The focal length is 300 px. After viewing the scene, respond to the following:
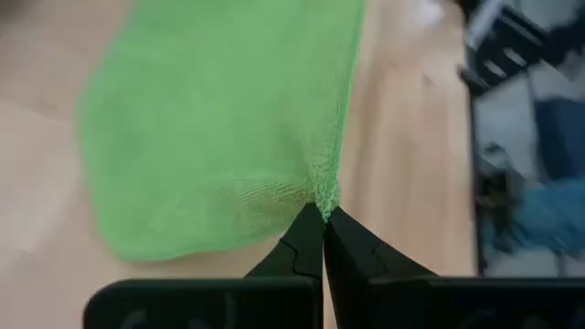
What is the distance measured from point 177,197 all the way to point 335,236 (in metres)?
0.195

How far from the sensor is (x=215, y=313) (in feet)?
0.119

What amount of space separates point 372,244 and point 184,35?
0.308 m

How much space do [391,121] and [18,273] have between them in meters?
0.393

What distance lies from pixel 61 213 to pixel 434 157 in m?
0.409

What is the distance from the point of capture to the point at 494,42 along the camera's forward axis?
634 millimetres

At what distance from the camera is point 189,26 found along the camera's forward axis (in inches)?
12.16

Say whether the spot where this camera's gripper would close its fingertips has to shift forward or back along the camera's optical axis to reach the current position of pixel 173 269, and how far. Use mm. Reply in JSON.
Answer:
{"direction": "forward", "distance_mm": 125}

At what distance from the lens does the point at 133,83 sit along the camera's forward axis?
0.883ft

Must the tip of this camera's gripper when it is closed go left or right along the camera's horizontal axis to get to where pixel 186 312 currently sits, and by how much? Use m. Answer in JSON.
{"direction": "left", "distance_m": 0.023}

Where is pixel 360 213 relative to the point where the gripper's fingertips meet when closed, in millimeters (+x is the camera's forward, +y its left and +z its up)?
(211, -61, -31)

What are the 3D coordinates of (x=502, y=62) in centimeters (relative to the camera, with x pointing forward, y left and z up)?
(66.6, -47.2, 23.9)

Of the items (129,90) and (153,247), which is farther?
(129,90)

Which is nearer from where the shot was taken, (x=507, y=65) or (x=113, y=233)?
(x=113, y=233)

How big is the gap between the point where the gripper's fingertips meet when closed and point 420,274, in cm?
5.4

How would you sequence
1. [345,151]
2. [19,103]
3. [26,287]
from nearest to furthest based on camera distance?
[26,287] < [19,103] < [345,151]

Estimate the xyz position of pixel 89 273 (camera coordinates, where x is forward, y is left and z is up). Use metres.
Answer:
(0.213, 0.150, -0.077)

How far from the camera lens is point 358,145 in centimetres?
35.4

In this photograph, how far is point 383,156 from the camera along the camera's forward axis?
36.4 cm

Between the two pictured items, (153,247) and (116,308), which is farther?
(153,247)

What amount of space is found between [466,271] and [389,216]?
12.0 cm

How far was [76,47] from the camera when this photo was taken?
266 millimetres

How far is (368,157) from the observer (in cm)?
35.4

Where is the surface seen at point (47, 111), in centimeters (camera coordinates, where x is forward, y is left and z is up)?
(23.9, 20.2, 4.5)

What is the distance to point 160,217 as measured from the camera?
0.237 metres

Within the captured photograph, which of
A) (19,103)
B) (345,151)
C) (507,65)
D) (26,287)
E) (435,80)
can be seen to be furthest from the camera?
(507,65)

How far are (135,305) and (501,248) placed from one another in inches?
17.09
